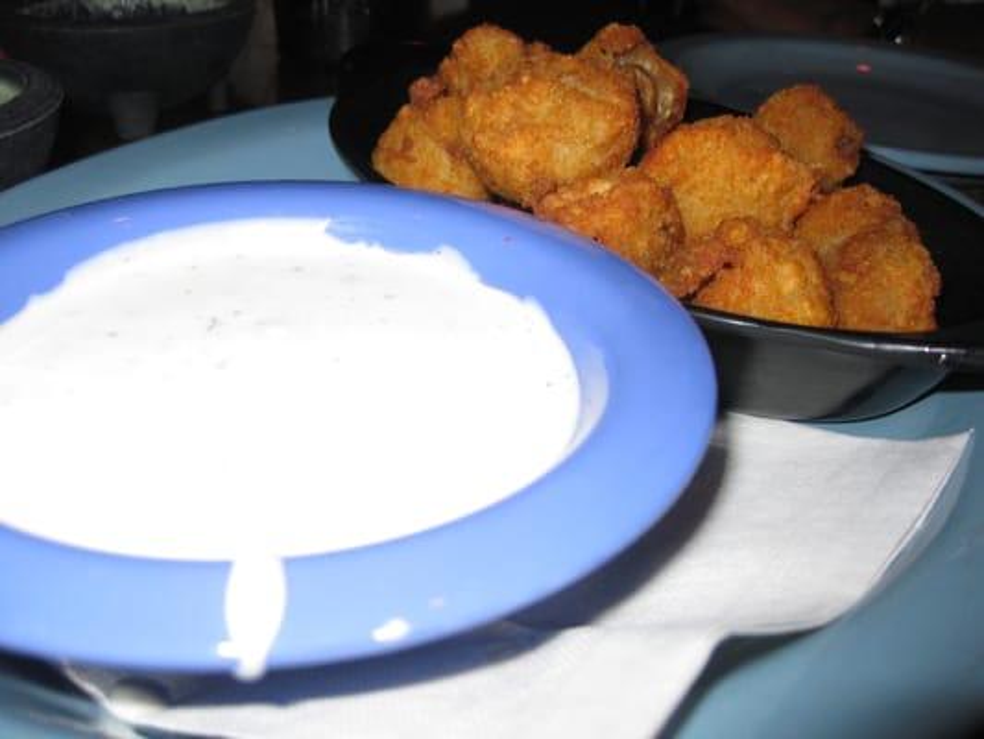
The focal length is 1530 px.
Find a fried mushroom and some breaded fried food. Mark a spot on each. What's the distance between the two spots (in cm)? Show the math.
Fried mushroom: pixel (549, 126), depth ~ 36.7 cm
Breaded fried food: pixel (730, 174), depth ~ 37.4 cm
Offset in the image plane ~ 4.6 cm
Depth offset = 37.4 - 36.7 = 0.7 cm
Total distance = sqrt(offset in the image plane**2 + depth offset**2) = sqrt(4.6**2 + 0.7**2) = 4.7 cm
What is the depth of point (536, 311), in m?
0.318
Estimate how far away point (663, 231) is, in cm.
35.9
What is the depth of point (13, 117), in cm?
45.1
